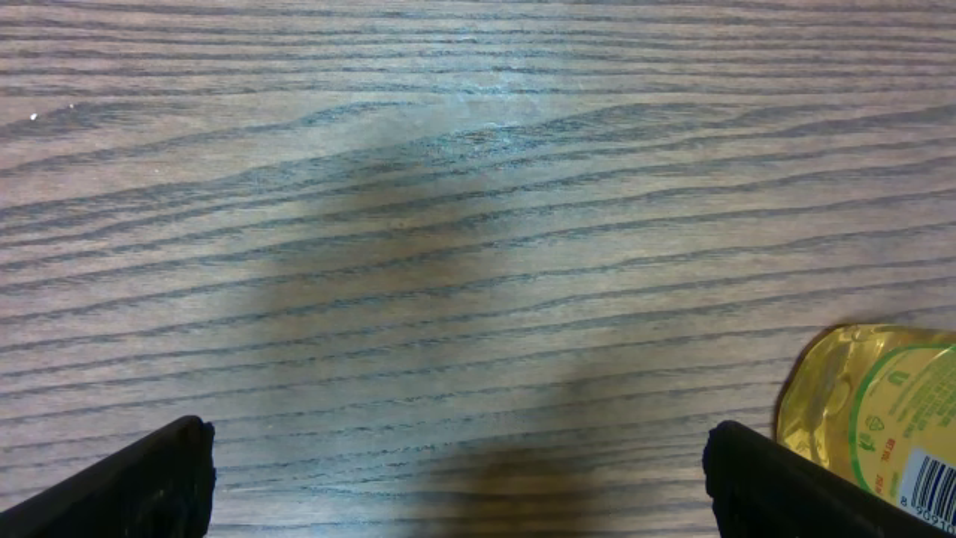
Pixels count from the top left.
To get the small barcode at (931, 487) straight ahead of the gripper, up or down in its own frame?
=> down
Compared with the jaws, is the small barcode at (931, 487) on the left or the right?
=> right
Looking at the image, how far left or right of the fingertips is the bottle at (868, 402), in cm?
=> right: 11.3 cm
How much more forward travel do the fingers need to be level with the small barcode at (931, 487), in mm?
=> 14 mm
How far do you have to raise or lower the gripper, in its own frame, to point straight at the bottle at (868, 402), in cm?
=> down: 2.1 cm
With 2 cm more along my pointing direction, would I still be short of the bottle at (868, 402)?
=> yes
